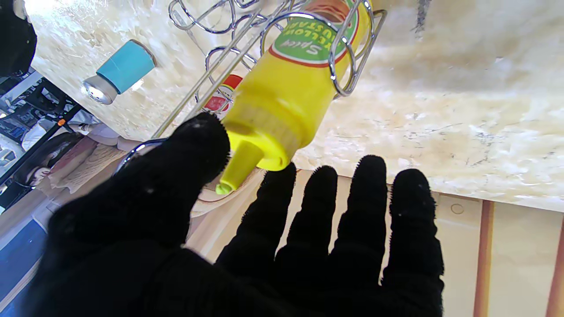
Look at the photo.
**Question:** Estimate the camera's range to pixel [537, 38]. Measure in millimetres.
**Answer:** 141

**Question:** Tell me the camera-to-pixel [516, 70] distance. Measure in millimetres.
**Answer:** 159

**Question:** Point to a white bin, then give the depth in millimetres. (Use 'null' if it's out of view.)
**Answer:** null

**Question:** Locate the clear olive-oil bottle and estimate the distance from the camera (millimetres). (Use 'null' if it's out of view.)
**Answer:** null

